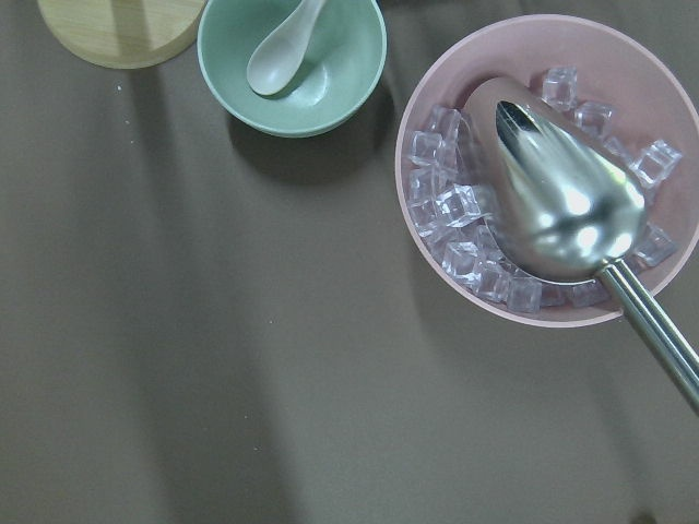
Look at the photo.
What depth does the camera see pixel <447, 228> at in cm? Roughly is fine. Approx. 35 cm
Which is the more faraway one, pixel <547, 83> or the ice bowl seen at <400, 163>? Pixel <547, 83>
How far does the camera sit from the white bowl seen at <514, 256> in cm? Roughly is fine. I don't see any white bowl in this image.
Give the pixel coordinates of a green bowl. <341, 66>
